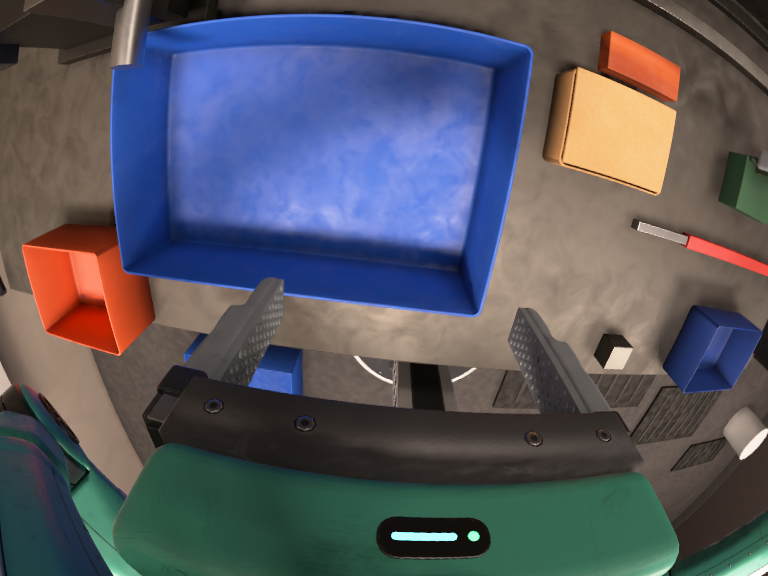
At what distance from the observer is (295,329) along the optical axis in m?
0.56

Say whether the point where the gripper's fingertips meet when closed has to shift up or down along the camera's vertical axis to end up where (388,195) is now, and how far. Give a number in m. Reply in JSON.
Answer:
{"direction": "up", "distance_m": 0.135}

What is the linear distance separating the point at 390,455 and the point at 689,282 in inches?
28.99

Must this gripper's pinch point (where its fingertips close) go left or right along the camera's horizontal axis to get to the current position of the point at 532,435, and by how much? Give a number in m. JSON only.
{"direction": "right", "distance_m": 0.026}

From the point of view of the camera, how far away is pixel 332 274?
444 millimetres

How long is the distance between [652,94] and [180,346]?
204.8cm

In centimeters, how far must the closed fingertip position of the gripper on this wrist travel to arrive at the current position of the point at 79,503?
31.9

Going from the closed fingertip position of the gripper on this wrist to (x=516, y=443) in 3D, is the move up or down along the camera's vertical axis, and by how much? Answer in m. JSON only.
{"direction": "down", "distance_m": 0.023}

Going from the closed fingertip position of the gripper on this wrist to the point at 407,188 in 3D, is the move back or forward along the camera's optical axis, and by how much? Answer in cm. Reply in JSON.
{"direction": "forward", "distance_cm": 29.1}

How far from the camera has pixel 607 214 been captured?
18.14 inches

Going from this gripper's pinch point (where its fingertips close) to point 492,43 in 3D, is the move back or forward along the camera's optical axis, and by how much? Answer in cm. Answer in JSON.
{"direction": "forward", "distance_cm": 11.4}

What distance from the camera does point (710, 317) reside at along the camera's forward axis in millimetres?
471

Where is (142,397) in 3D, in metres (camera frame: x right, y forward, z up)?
(-1.570, 1.849, -0.712)

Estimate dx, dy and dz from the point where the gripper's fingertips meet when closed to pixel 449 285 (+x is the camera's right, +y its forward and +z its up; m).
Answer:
(0.078, 0.293, 0.014)

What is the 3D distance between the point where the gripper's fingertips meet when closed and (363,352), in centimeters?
42.5

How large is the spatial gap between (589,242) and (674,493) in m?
4.18

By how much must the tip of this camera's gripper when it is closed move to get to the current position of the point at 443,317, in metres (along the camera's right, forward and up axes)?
(0.085, 0.379, -0.035)

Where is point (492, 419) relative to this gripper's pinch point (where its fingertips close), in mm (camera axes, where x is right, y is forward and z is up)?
(17, -89, -19)

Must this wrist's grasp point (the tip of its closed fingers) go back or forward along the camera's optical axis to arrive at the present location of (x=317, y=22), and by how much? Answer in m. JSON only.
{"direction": "forward", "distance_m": 0.113}

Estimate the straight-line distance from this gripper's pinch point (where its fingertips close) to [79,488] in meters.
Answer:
0.31
